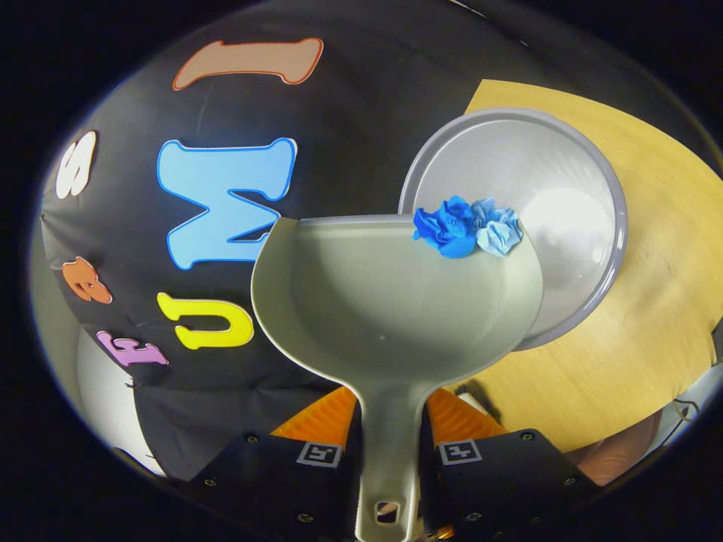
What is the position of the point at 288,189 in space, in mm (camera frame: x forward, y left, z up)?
(443, 150, 184)

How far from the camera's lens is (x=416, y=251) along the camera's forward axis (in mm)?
176

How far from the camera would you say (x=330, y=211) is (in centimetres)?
52.1

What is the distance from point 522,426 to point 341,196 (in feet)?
2.33

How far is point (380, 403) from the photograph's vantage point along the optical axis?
0.10m

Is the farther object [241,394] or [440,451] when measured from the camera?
[241,394]

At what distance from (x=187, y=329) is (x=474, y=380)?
82.0cm

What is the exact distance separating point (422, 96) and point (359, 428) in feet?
1.90

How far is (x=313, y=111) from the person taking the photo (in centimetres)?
33.5

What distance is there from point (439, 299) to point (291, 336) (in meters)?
0.10

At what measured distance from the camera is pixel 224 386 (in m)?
0.77

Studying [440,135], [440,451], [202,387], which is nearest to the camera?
[440,451]

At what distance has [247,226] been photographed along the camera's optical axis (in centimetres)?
46.4

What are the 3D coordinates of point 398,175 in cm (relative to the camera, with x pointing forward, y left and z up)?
(51.2, -8.1, 25.2)

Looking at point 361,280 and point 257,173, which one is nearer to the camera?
point 361,280

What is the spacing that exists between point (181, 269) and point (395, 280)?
0.54 meters

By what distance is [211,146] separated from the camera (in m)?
0.31

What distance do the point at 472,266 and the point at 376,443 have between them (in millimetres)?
145

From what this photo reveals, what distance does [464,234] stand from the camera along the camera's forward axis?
0.500ft

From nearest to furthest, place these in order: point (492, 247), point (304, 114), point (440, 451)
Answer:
point (440, 451) < point (492, 247) < point (304, 114)

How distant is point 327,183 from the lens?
1.534 feet

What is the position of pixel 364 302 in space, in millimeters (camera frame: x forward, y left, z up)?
(168, -2, -25)

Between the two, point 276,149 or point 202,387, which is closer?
point 276,149
